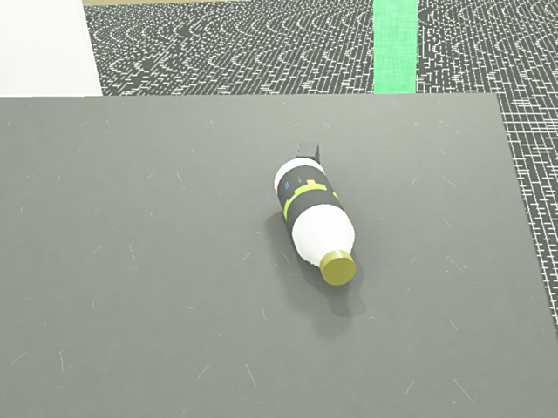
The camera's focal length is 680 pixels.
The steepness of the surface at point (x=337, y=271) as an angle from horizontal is 90°.
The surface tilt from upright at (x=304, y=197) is 69°.
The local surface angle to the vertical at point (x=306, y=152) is 88°.
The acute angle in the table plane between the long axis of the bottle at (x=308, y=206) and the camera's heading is 7°.
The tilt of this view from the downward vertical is 59°.
